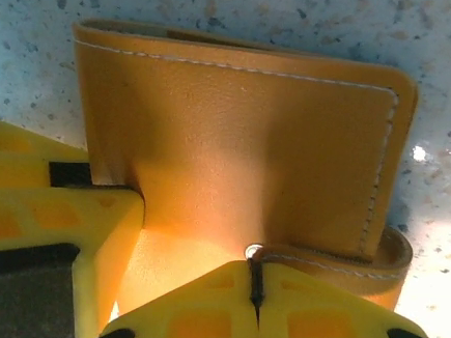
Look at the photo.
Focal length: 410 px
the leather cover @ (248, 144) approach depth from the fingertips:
0.7 cm
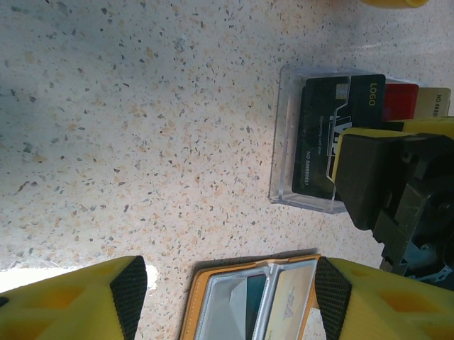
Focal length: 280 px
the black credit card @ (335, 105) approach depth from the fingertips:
13.4 cm
